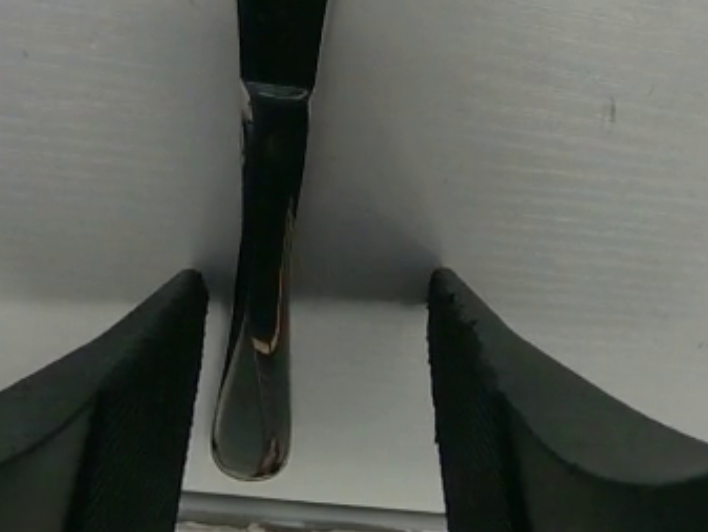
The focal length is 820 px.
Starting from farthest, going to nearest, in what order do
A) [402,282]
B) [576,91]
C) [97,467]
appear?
[402,282] → [576,91] → [97,467]

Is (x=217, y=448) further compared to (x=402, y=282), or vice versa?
(x=217, y=448)

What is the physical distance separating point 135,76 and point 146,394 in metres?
0.048

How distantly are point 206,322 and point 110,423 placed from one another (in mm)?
62

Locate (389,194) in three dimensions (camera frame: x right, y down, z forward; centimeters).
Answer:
(0.6, -1.2, 13.8)

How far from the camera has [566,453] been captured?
0.234 feet

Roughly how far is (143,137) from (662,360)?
0.356ft

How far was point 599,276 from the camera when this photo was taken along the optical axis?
150 mm

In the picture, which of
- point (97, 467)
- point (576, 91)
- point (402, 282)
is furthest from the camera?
point (402, 282)

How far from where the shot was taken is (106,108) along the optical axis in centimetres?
12.7

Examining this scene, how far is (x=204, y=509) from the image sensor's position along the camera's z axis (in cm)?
19.5

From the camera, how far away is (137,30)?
0.388 feet

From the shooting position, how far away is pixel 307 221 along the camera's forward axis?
142 millimetres

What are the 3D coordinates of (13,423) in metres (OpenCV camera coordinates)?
(-0.034, 0.016, 0.083)

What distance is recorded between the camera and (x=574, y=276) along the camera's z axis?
5.90 inches

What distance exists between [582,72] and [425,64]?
0.024 m

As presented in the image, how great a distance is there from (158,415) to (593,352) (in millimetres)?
88

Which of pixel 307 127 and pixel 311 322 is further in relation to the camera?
pixel 311 322

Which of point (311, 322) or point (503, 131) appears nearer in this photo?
point (503, 131)

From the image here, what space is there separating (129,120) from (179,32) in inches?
0.72

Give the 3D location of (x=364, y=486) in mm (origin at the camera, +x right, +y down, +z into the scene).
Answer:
(2, 50, 191)

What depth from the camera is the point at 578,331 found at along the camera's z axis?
0.159 metres

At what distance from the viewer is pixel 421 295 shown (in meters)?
0.153
